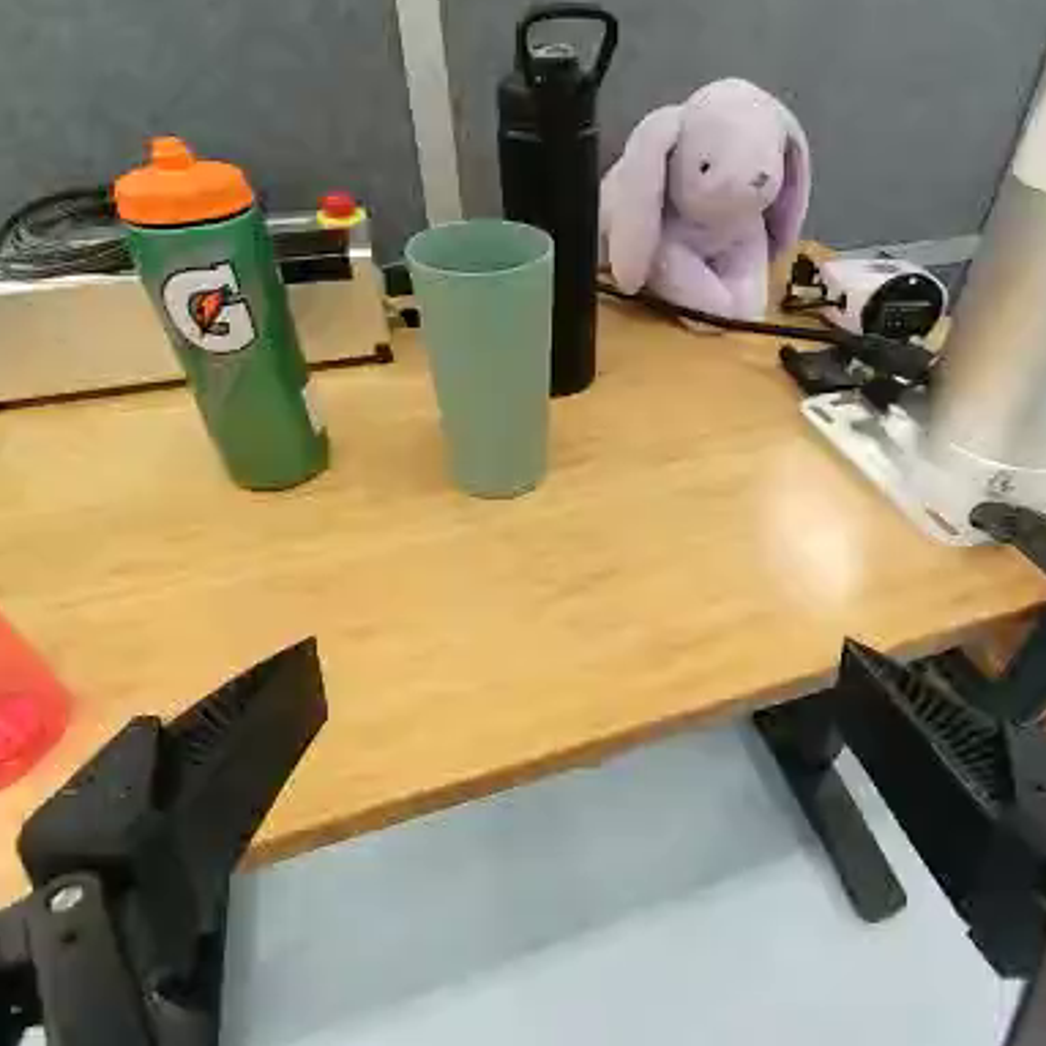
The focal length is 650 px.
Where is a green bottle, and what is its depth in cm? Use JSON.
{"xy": [244, 408], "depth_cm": 42.2}
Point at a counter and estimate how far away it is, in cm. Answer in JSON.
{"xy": [394, 632], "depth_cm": 37.5}
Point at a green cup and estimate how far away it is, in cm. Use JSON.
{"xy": [490, 375], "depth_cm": 39.2}
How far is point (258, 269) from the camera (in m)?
0.383
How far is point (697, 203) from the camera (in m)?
0.591
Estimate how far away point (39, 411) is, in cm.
54.6
